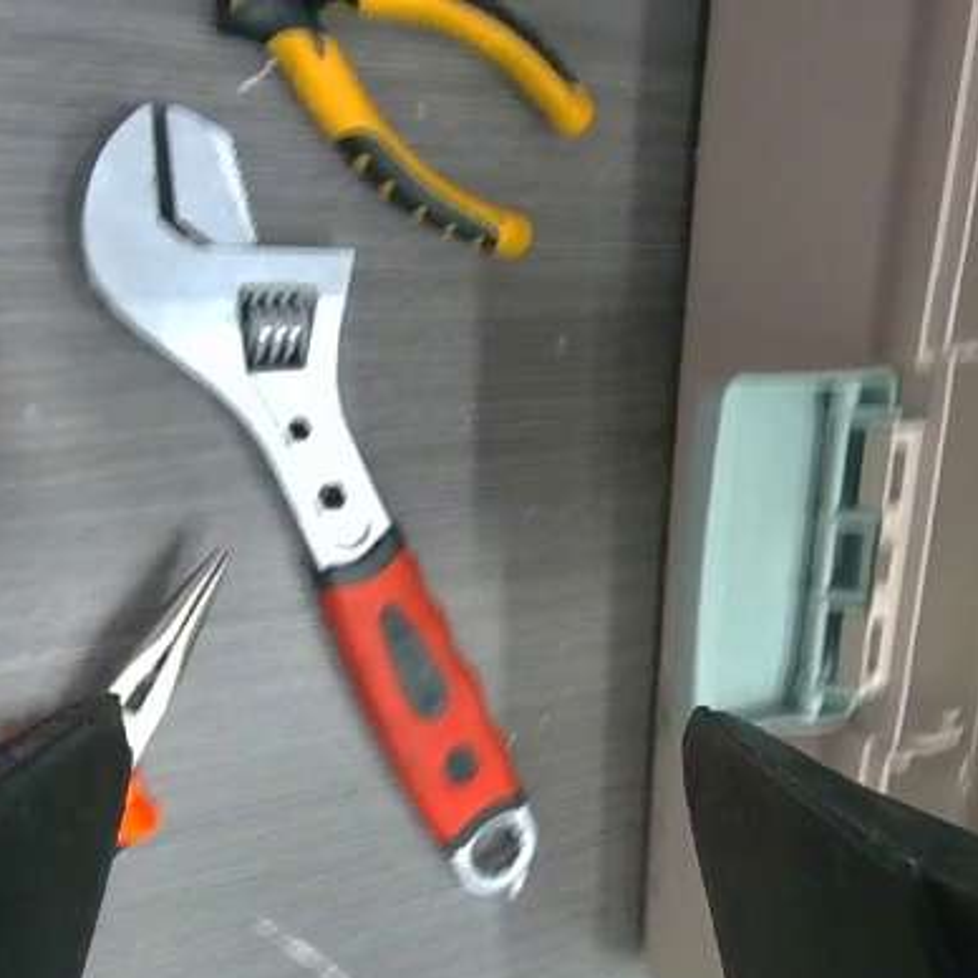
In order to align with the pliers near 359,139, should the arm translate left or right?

Left, that's it.

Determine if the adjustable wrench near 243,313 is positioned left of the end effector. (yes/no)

yes

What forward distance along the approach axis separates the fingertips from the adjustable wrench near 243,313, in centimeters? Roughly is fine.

I'd say 13 centimeters.

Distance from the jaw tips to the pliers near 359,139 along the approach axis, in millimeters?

Close to 168 millimeters.

